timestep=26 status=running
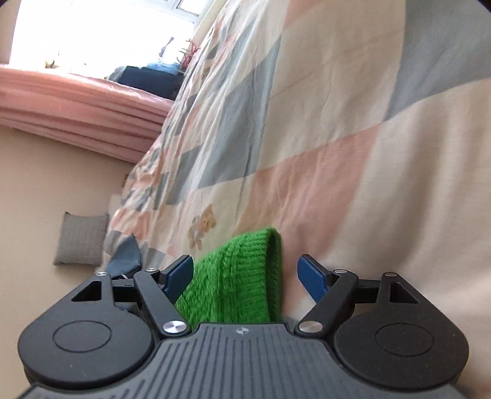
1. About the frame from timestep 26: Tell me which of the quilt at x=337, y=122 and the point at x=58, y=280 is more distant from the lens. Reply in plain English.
It would be the point at x=58, y=280.
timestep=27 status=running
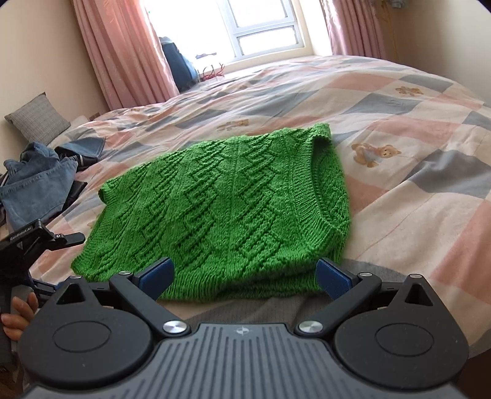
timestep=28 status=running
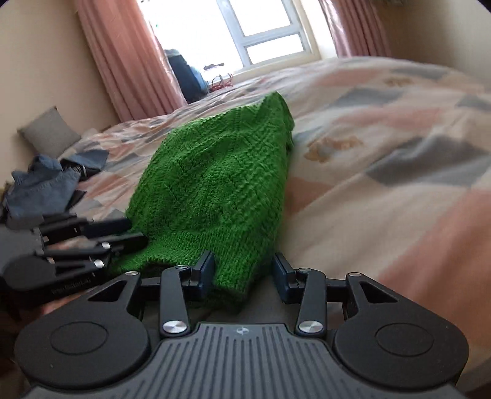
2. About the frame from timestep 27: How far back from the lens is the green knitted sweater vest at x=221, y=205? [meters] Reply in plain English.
The camera is 0.26 m from the green knitted sweater vest at x=221, y=205.
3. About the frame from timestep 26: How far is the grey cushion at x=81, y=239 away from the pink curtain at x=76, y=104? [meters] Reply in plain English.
~1.13 m
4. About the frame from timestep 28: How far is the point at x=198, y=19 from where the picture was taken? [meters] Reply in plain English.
The depth is 2.03 m.
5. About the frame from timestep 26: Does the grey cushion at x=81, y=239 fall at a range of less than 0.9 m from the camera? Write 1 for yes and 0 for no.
0
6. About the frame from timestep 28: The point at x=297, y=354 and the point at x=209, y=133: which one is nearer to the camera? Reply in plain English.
Closer: the point at x=297, y=354
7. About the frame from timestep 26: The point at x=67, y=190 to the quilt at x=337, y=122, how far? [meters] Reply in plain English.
Around 2.14 m.
